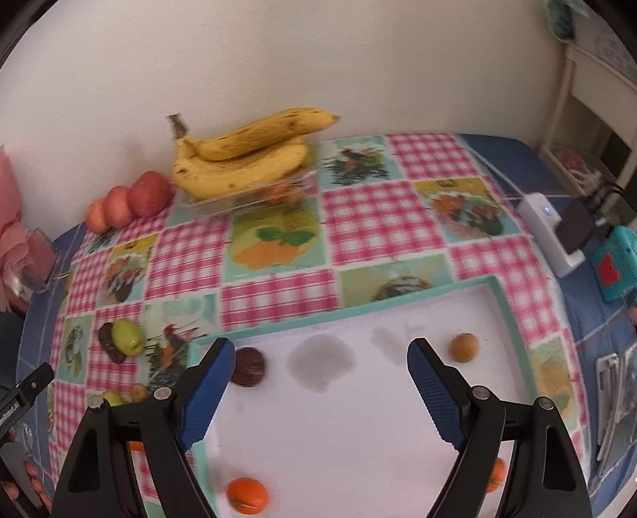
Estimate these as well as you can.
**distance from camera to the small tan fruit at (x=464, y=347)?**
171 mm

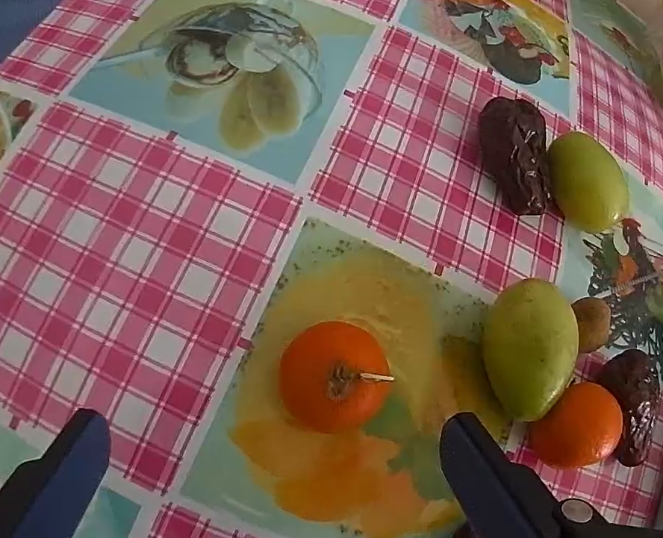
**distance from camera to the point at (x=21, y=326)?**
136 mm

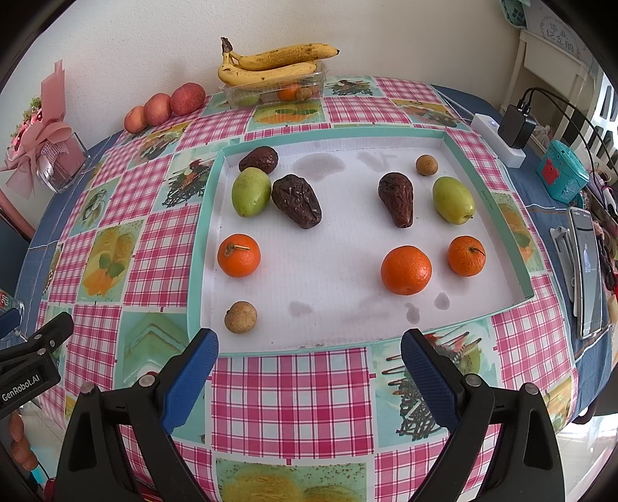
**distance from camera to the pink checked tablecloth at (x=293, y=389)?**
154 mm

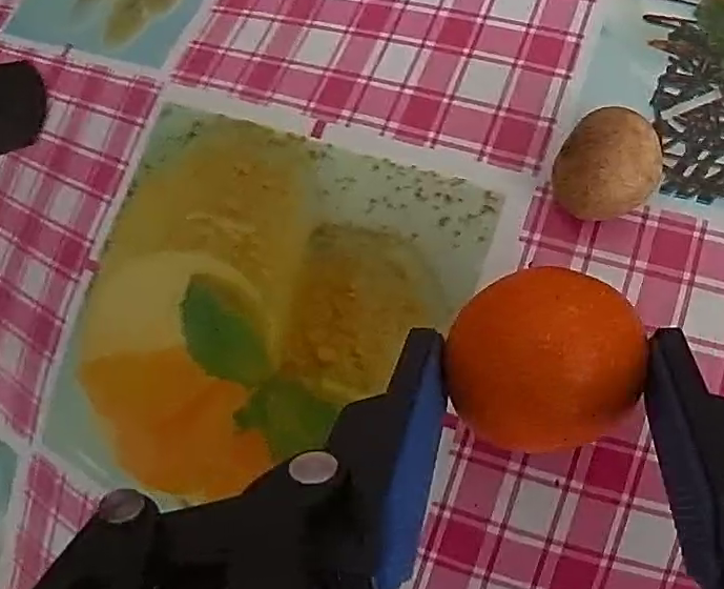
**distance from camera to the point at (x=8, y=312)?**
196 mm

